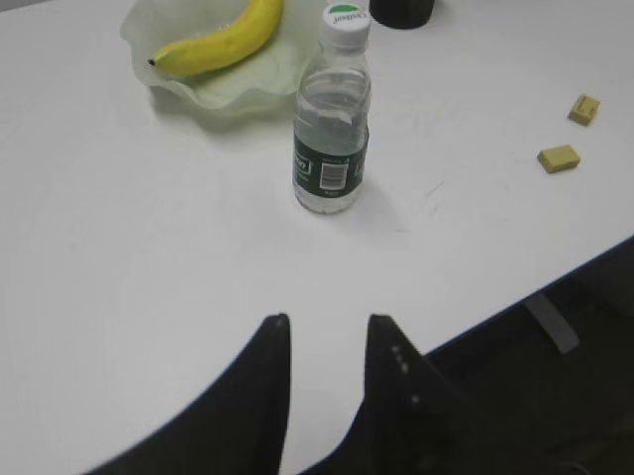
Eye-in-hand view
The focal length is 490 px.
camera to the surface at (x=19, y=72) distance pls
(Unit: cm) Around 51.1cm.
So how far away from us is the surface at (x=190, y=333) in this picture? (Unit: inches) I'd say 13.9in.
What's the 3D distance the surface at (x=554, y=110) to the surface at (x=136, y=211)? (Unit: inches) Around 16.8in, point to point.
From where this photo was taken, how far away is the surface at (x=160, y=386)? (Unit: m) Close to 0.332m.
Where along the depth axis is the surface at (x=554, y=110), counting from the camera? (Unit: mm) 514mm from the camera.
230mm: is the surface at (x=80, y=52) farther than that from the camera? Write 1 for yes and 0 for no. 1
